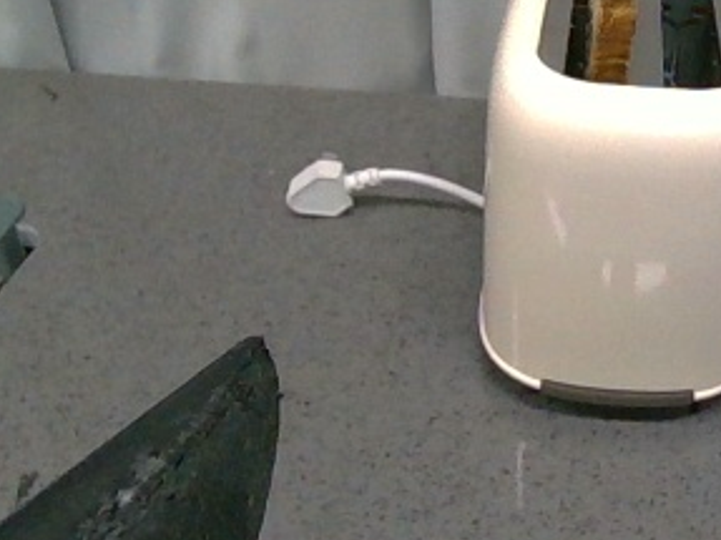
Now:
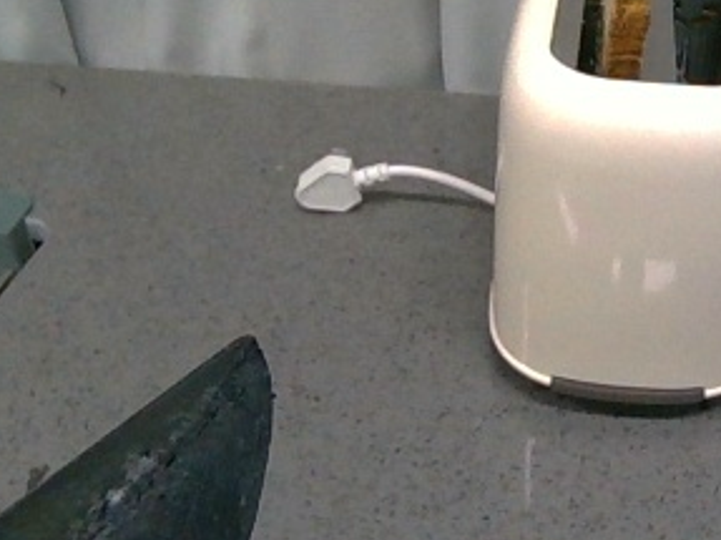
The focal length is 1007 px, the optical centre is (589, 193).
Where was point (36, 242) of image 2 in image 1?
[27, 248]
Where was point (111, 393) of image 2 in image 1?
[102, 399]
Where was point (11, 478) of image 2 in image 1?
[1, 485]
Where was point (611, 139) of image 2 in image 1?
[598, 143]
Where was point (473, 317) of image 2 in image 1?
[464, 321]
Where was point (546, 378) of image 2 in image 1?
[536, 381]
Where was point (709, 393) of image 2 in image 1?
[699, 395]
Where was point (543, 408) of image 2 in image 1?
[534, 411]
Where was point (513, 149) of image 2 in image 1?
[502, 154]
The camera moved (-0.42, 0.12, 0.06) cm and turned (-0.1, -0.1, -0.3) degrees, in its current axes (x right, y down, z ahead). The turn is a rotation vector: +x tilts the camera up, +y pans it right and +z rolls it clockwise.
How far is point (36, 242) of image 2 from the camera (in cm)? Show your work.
In image 1: (27, 248)
Lens distortion: small
Without the rotation = (27, 248) rotated by (0.1, 0.1, 0.3) degrees = (29, 243)
Shift in x = 29 − 36 = -7 px, too small to triangulate
Depth by eye ≈ 58.7 cm
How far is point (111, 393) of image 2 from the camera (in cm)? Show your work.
In image 1: (102, 399)
Lens distortion: small
Without the rotation = (102, 399) rotated by (0.1, 0.1, 0.3) degrees = (103, 394)
Shift in x = 103 − 111 = -8 px, too small to triangulate
Depth by eye ≈ 46.7 cm
